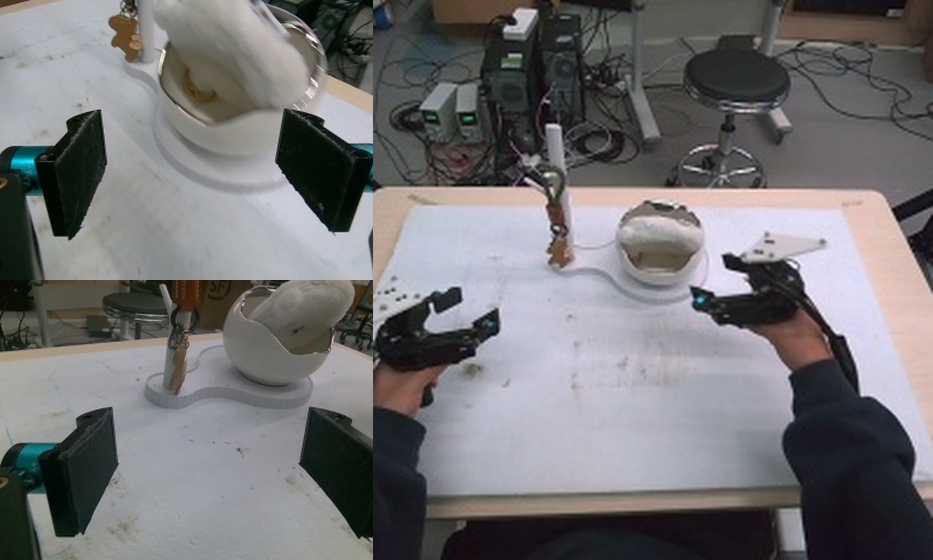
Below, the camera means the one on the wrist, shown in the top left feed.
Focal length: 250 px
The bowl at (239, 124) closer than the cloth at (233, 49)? Nope
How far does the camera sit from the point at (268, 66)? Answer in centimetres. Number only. 14.6
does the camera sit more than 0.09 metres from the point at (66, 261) Yep
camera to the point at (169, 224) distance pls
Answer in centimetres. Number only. 20.4
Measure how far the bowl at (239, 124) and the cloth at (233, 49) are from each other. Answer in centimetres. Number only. 5.0
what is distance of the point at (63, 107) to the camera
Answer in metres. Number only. 0.283
